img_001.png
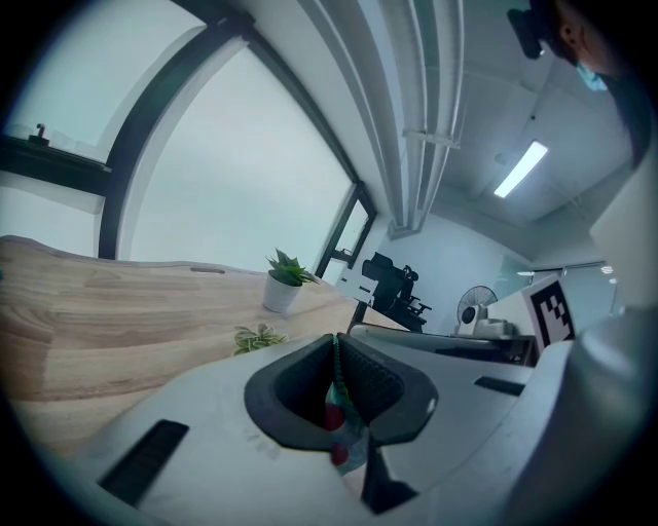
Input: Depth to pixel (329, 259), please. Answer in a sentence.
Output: Seen from the camera, pixel (329, 259) lies at a depth of 68.9 inches.
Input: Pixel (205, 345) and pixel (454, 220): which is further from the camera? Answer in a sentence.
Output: Of the two, pixel (205, 345) and pixel (454, 220), the farther is pixel (454, 220).
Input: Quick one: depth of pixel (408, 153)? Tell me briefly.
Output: In camera coordinates, pixel (408, 153) has a depth of 43.2 inches.
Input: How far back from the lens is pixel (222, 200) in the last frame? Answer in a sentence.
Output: Looking through the camera, pixel (222, 200) in the last frame is about 26.9 inches away.
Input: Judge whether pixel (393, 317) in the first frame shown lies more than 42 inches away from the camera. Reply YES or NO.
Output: YES
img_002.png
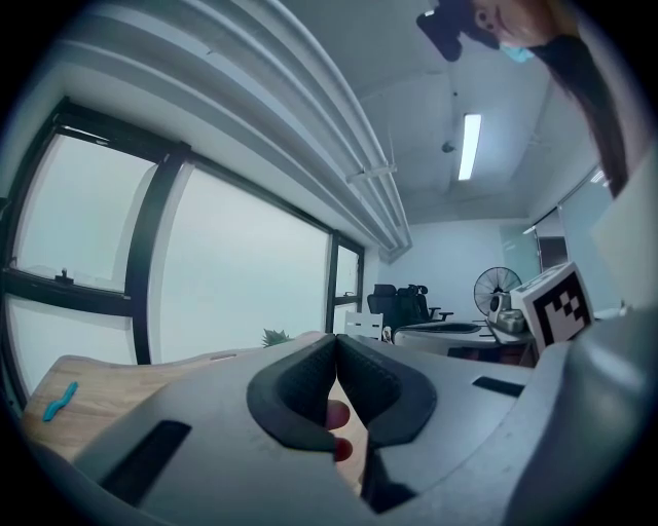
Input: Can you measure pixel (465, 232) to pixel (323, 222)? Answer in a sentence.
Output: A straight line from pixel (465, 232) to pixel (323, 222) would be 113.9 inches long.
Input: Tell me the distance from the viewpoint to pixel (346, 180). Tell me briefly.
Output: Pixel (346, 180) lies at roughly 48.0 inches from the camera.
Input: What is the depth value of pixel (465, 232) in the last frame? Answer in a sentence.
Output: The z-distance from the camera to pixel (465, 232) in the last frame is 99.0 inches.
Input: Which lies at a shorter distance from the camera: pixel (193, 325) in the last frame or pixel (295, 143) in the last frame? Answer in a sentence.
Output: Between pixel (193, 325) in the last frame and pixel (295, 143) in the last frame, the lens is nearest to pixel (193, 325) in the last frame.
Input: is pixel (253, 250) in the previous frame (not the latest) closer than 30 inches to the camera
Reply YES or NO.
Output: NO
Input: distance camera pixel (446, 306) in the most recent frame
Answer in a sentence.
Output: The picture puts pixel (446, 306) in the most recent frame at a depth of 98.2 inches.
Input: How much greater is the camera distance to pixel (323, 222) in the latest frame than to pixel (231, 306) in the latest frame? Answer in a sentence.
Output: From the viewpoint, pixel (323, 222) in the latest frame is farther than pixel (231, 306) in the latest frame by approximately 30.9 inches.
